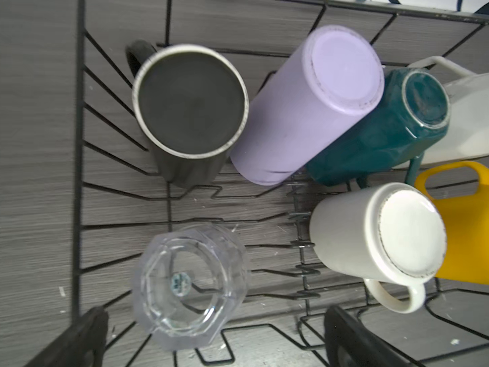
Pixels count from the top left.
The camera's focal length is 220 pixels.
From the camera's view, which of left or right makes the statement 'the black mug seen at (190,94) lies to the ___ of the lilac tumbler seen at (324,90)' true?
Left.
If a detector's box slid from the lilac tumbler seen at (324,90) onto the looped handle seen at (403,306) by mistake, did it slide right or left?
Right.
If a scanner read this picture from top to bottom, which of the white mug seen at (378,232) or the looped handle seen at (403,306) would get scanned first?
The white mug.
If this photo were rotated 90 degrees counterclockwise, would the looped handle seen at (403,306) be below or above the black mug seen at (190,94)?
Above.
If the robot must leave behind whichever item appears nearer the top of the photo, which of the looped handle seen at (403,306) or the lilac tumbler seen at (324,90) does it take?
The looped handle.
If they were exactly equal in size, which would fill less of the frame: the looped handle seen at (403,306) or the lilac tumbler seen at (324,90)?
The looped handle.
